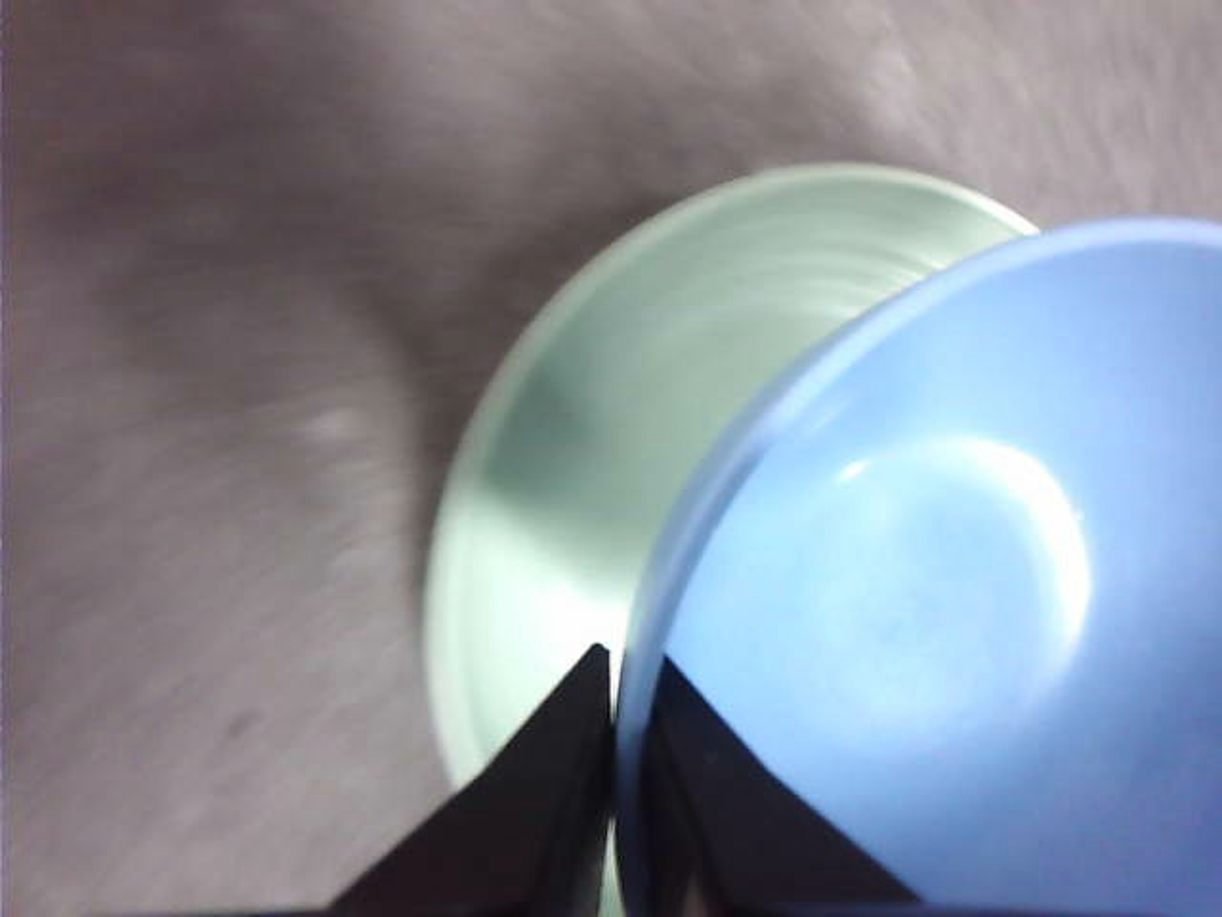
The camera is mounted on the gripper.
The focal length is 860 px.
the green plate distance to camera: 8.1 inches
